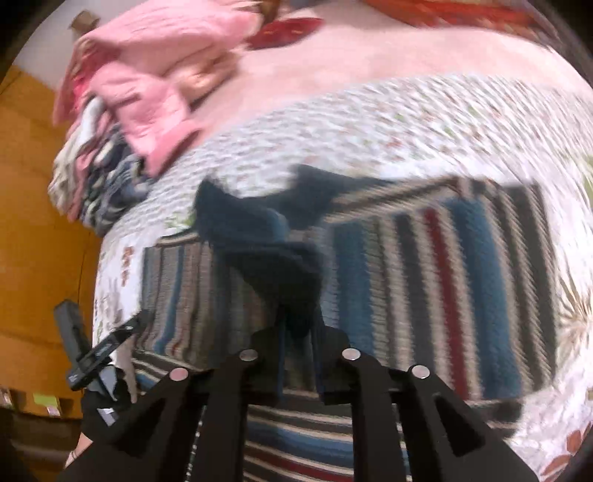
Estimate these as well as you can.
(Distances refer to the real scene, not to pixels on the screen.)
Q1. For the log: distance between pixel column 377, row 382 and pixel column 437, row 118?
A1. 27 centimetres

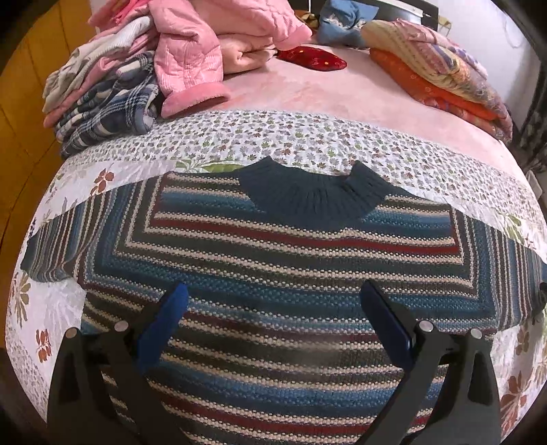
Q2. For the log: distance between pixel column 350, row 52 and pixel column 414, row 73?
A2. 47 centimetres

